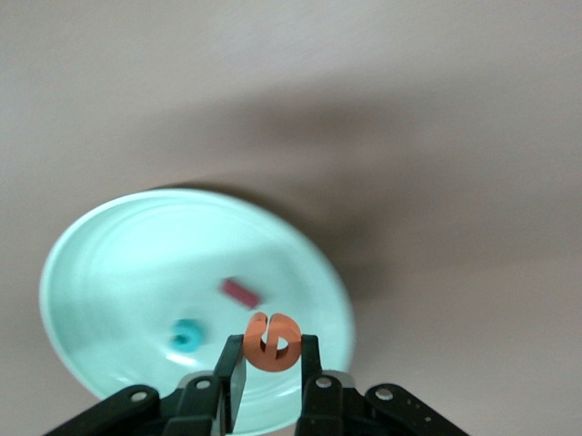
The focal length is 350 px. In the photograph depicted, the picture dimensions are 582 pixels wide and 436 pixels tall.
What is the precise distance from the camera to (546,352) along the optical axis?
252mm

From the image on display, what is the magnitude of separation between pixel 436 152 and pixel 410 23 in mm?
69

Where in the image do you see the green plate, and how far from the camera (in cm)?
(119, 255), 22.9 cm

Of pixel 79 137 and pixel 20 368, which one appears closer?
pixel 79 137

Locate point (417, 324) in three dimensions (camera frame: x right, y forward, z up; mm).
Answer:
(88, 248, -73)

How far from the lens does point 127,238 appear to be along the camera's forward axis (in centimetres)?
22.2

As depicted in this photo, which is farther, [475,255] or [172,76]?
[475,255]

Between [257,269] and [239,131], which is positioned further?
[257,269]

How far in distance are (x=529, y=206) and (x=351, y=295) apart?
123 millimetres

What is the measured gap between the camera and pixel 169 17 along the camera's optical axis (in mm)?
181

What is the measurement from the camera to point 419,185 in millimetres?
209

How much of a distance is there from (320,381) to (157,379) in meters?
0.200

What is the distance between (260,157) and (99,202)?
109mm

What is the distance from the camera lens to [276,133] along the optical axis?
7.91 inches

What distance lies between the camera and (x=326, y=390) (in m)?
0.113

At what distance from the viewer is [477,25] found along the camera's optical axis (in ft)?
0.576

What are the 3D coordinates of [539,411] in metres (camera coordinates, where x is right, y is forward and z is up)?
(0.193, 0.275, -0.149)

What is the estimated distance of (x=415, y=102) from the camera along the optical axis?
191 millimetres
